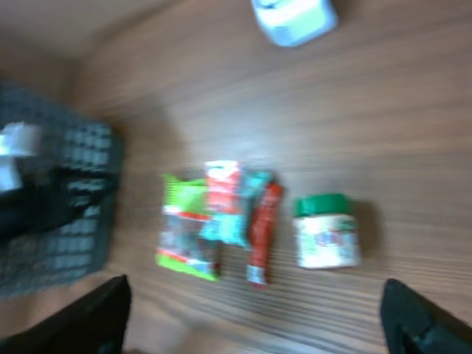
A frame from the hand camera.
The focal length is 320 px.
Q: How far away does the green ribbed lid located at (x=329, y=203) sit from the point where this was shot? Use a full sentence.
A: Relative to the camera, the green ribbed lid located at (x=329, y=203) sits at a depth of 36.1 centimeters.
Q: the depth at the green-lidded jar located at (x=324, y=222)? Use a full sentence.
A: From where the picture was taken, the green-lidded jar located at (x=324, y=222) is about 35.6 centimeters away.
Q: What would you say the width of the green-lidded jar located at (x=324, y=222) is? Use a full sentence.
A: To fit around the green-lidded jar located at (x=324, y=222), the fingers should spread 6.7 centimeters.
